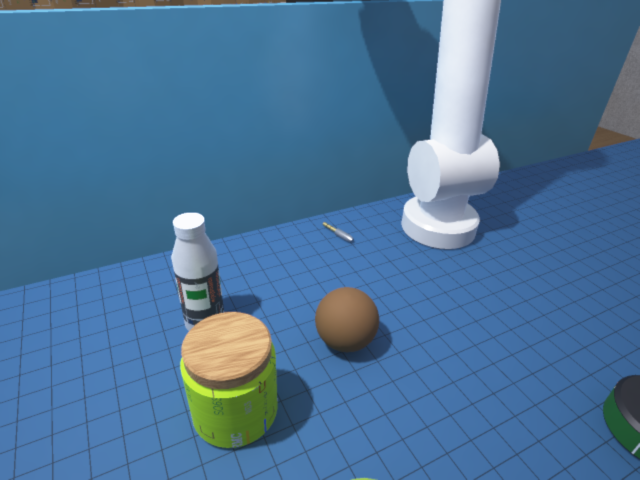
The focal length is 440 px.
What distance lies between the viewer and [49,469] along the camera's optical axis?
37.2 centimetres

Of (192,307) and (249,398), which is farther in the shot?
(192,307)

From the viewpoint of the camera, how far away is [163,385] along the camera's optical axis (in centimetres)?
44.4

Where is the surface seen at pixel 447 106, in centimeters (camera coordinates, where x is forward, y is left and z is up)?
(57.4, -16.8, 17.6)

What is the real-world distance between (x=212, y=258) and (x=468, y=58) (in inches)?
15.47

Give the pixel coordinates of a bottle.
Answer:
(196, 270)

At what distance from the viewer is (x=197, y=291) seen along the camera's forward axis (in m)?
0.463

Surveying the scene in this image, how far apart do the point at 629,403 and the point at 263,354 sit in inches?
13.46

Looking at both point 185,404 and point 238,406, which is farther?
point 185,404

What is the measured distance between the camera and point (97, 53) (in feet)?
1.942

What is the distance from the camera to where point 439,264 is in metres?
0.624

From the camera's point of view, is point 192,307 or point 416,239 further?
point 416,239

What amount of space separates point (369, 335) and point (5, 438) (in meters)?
0.350

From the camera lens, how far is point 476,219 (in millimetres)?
661

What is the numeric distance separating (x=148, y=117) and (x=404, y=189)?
57.2cm

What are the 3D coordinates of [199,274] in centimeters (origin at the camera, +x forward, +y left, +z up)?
(45.1, 12.5, -3.6)

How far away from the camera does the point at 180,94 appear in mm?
669

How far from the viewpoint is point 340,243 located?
25.91 inches
